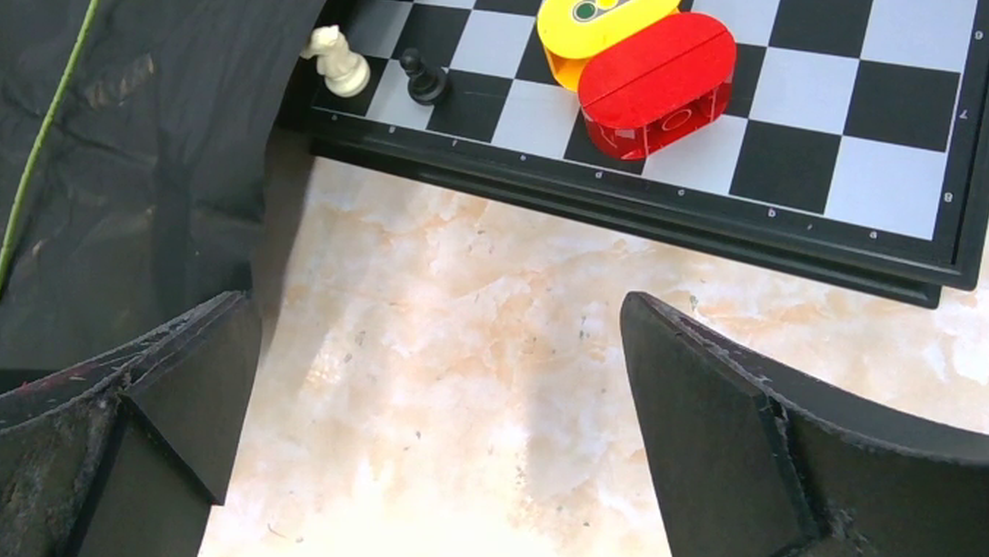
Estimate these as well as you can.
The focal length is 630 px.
**Across the image, toward the chessboard at column 827, row 187, which way does the red block at column 655, row 88 need to go? Left or right?**
right

**Which way across the photo must the chessboard at column 827, row 187 be dragged so that it reaches the yellow block at column 608, row 2? Answer right or left.**
left

**In this photo, which way must the yellow block at column 608, row 2 travel vertically to reach the chessboard at column 827, row 187: up or down?**
down

**In the image, to move the red block at column 655, row 88 to the chessboard at column 827, row 187, is the direction down or up?**
down

**Is the red block at column 655, row 88 narrow enough to fit in the gripper, which opens to 10 centimeters? Yes or no?**
Yes

